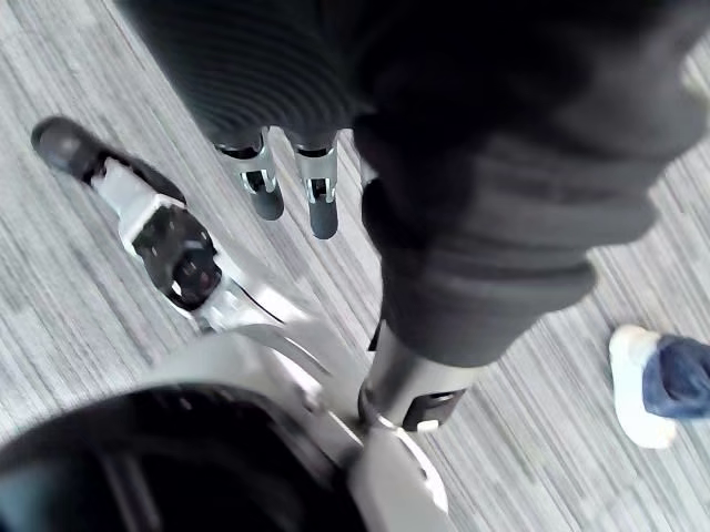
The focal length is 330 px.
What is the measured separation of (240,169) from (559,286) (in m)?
0.148

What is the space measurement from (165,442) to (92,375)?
59.6 centimetres

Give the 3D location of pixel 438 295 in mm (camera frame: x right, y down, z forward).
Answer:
(15, 3, 67)

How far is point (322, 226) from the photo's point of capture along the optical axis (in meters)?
0.255

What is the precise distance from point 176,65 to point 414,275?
70 millimetres

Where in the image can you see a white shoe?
[638,384]

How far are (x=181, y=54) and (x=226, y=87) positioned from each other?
0.037 ft

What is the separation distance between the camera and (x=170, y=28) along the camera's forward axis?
0.065 meters

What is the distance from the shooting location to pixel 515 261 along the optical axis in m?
0.060

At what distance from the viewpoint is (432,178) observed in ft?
0.183

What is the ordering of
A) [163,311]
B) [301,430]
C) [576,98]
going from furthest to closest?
[163,311] > [301,430] > [576,98]

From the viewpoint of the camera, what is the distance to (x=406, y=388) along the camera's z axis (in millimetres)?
88

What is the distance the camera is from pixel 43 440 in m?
0.063

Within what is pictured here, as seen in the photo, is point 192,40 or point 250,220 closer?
point 192,40

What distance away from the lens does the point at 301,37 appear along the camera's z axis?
0.063 metres

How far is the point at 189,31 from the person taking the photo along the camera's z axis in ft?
0.212

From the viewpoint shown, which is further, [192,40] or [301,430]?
[301,430]

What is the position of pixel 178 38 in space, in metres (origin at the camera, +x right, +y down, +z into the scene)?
(-0.037, -0.048, 0.067)
